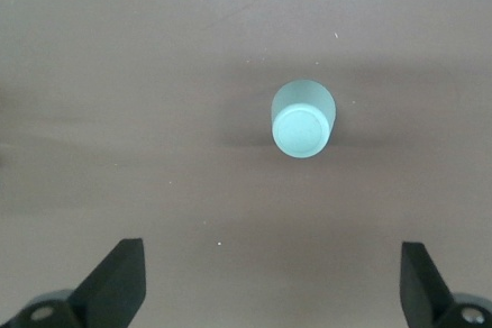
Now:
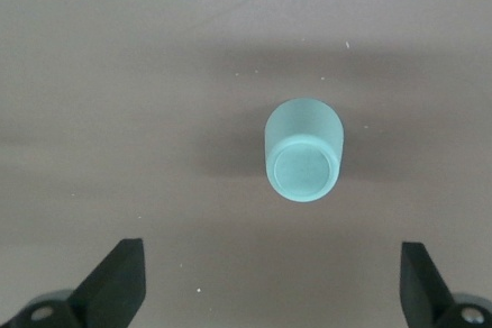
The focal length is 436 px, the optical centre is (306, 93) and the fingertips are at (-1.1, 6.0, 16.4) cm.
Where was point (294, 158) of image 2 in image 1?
[294, 122]
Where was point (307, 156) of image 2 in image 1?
[304, 121]
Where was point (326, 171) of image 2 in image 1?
[319, 132]
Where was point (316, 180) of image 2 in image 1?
[311, 139]
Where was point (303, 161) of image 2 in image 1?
[302, 124]
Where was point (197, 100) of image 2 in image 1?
[215, 86]
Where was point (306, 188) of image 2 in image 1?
[303, 145]
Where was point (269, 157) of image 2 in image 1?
[274, 123]
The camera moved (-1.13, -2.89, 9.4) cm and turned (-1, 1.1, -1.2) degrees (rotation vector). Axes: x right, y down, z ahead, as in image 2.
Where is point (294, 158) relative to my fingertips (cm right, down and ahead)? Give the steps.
Same point in image 1: (294, 122)
Lens distortion: small
With the camera's turn undone = (294, 122) rotated by (1, -1.1, 1.2) degrees = (285, 114)
Disparity in y = 114 − 158 = -44 px
Pixels from centre = 114 − 93 = 21 px
Depth = (focal length × move down − pixels from centre × move ahead) ÷ disparity = (436 × (-2.89) − 21 × 9.4) ÷ (-44) = (-1260.04 − 197.4) ÷ (-44) = -1457.44 ÷ (-44) = 33.1 cm
Right of the camera = (x − centre x) × depth ÷ focal length = (294 − 306) × 33.1 ÷ 436 = -0.9 cm
Down from the camera = (y − centre y) × depth ÷ focal length = (158 − 93) × 33.1 ÷ 436 = 4.9 cm
From the fingertips = (right, down, depth) − fingertips = (-0.9, 4.9, 33.1) − (-1.1, 6.0, 16.4) = (0.2, -1.1, 16.7) cm
Between the fingers? no
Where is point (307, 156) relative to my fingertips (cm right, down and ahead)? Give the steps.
Same point in image 1: (304, 121)
Lens distortion: small
With the camera's turn undone = (304, 121) rotated by (1, -1.1, 1.2) degrees = (295, 113)
Disparity in y = 113 − 156 = -43 px
Pixels from centre = 113 − 93 = 20 px
Depth = (focal length × move down − pixels from centre × move ahead) ÷ disparity = (436 × (-2.89) − 20 × 9.4) ÷ (-43) = (-1260.04 − 188) ÷ (-43) = -1448.04 ÷ (-43) = 33.7 cm
Right of the camera = (x − centre x) × depth ÷ focal length = (307 − 306) × 33.7 ÷ 436 = 0.1 cm
Down from the camera = (y − centre y) × depth ÷ focal length = (156 − 93) × 33.7 ÷ 436 = 4.9 cm
From the fingertips = (right, down, depth) − fingertips = (0.1, 4.9, 33.7) − (-1.1, 6.0, 16.4) = (1.2, -1.1, 17.3) cm
Between the fingers? no
